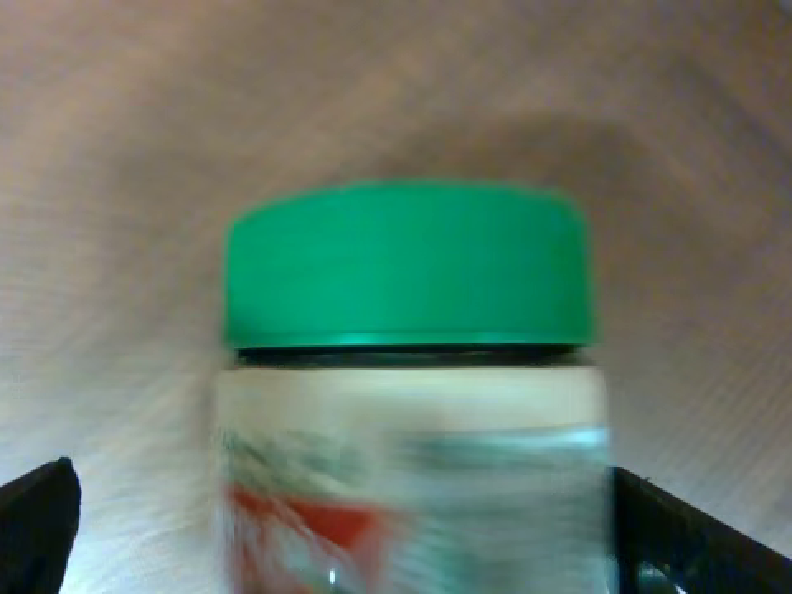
In the wrist camera image, what side-to-side and up-down translation aligns the tool tip with the lid? Answer in a sentence. Answer: To line the gripper up with the lid, it should move 0.007 metres to the right and 0.042 metres up.
